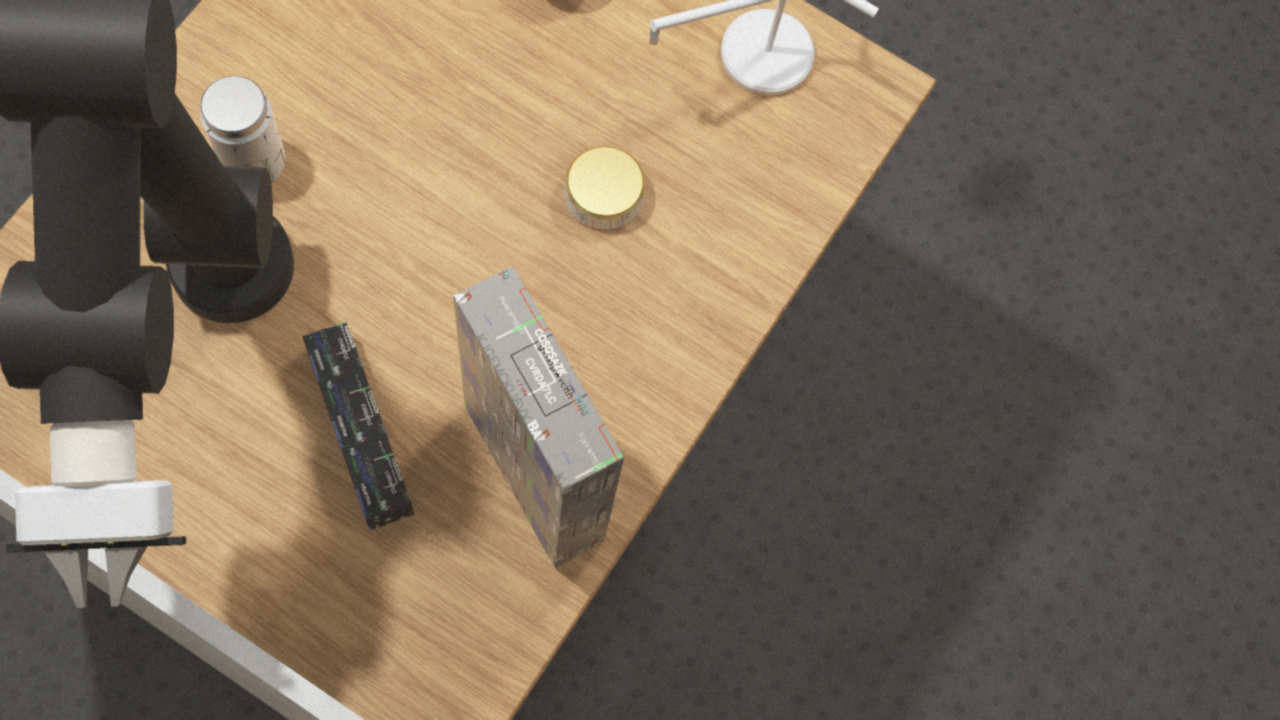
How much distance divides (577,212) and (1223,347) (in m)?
1.450

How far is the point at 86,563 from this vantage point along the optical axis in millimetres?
1207

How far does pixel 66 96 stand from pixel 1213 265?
215.1 centimetres

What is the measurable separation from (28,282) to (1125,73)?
2176mm

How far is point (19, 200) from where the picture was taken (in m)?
2.635

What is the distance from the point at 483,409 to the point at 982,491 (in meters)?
1.290

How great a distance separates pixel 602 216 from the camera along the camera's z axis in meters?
1.689

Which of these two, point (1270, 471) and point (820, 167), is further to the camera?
point (1270, 471)

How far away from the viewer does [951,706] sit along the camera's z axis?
2.481 meters

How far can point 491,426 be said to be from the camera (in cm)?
152.5

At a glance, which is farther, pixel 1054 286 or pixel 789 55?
pixel 1054 286

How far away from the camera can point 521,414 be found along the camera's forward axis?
131.7 centimetres

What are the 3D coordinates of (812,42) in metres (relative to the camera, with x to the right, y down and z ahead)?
(0.191, -0.352, 1.798)

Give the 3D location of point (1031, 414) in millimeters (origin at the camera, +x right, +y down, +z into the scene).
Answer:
(638, 89, 2642)

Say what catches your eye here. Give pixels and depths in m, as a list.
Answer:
- jar [242,125]: 1.587 m

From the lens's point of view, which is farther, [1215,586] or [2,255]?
[1215,586]

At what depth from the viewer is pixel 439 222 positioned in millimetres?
1710

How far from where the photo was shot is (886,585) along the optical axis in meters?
2.534
